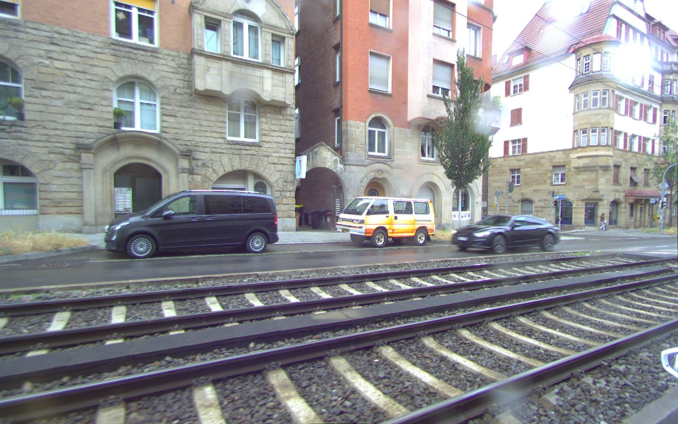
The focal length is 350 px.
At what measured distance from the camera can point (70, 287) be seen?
12.3m

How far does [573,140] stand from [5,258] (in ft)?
132

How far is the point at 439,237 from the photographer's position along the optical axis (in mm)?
16263

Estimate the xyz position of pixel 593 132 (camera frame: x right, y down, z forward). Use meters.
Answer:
(23.21, -7.24, 32.02)

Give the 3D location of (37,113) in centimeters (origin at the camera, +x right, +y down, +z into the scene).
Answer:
(-1035, -329, 1183)

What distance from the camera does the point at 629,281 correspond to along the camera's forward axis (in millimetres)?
7814

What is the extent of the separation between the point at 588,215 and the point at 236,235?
120 ft

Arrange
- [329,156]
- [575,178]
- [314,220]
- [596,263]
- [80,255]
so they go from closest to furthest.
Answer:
[80,255] → [596,263] → [329,156] → [314,220] → [575,178]

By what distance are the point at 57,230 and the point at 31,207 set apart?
1178 millimetres

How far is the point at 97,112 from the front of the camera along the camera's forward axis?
1271cm

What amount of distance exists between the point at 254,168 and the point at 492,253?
10441mm

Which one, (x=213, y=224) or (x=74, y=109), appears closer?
(x=213, y=224)

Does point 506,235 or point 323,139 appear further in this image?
point 323,139

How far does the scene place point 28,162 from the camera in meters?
11.8

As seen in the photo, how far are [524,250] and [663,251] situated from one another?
6.01m

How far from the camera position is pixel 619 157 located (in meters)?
34.4

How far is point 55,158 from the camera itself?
478 inches

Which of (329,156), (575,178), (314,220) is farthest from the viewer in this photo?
(575,178)

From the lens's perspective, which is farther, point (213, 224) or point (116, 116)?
point (116, 116)

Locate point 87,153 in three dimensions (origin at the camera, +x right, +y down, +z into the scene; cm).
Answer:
(-907, -209, 1241)

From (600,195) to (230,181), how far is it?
1338 inches

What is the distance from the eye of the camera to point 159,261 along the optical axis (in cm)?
966

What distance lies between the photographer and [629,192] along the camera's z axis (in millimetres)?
34627
